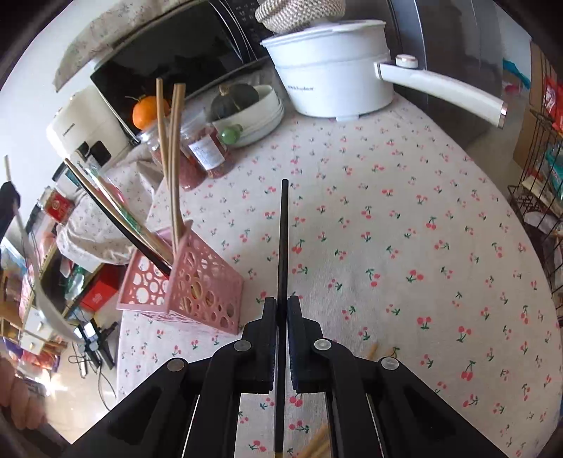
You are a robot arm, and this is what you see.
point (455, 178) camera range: 20.2 centimeters
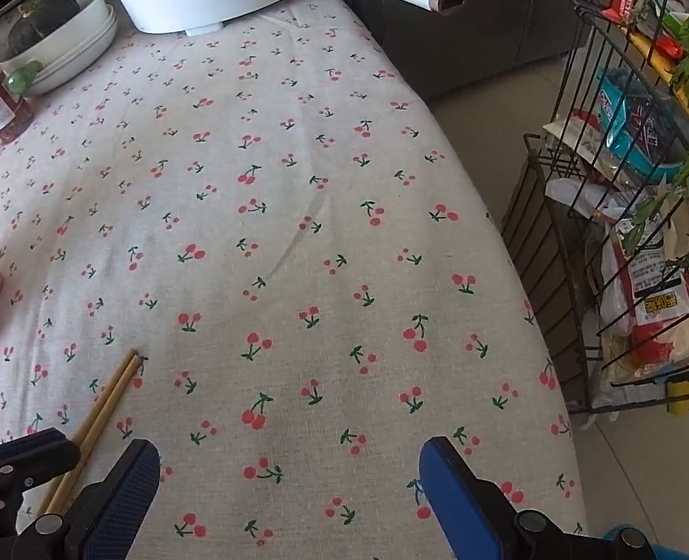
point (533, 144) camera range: 38.9 centimeters
